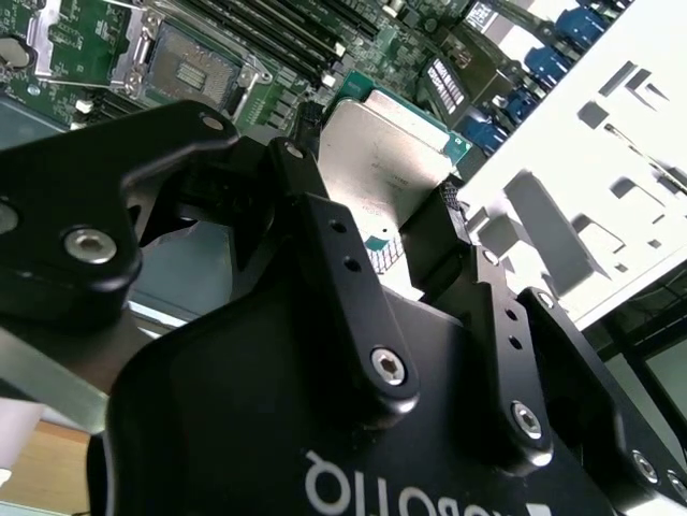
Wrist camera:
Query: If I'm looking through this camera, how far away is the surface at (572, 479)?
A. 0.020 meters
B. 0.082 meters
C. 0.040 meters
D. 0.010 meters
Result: B
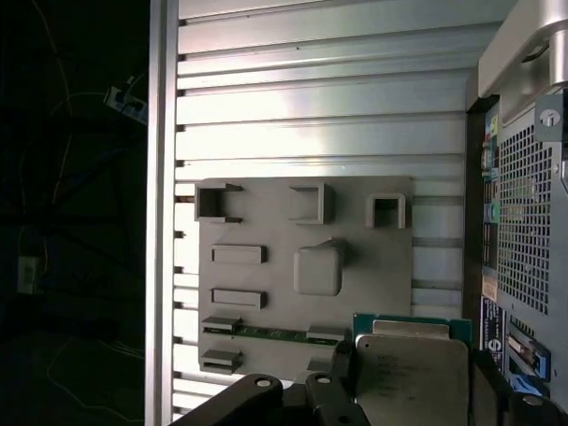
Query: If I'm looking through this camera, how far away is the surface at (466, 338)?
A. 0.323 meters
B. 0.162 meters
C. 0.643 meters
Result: B
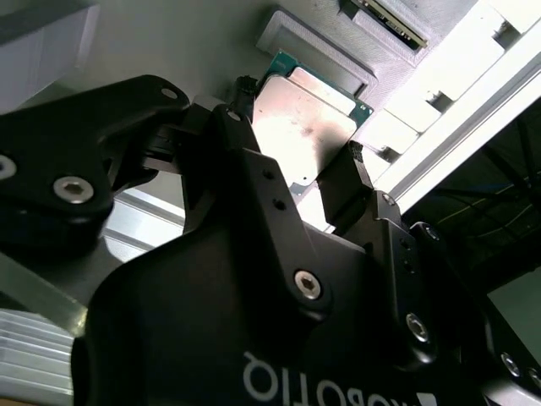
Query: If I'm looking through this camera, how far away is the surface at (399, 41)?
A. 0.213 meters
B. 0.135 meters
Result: B
